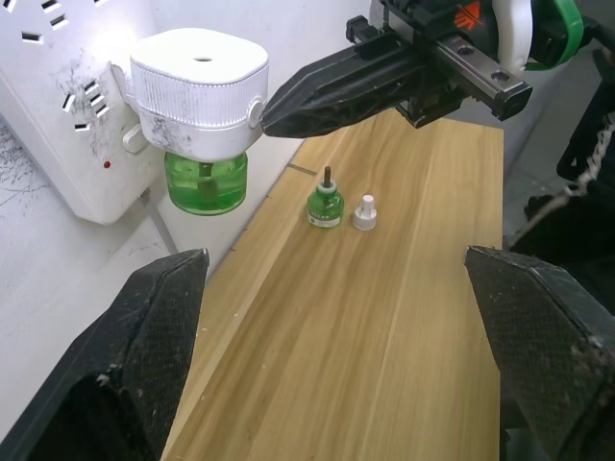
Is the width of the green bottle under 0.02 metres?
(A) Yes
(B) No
(B)
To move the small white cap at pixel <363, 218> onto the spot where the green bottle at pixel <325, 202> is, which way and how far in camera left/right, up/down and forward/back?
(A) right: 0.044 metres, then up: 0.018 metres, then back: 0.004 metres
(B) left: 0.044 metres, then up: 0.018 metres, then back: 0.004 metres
(B)
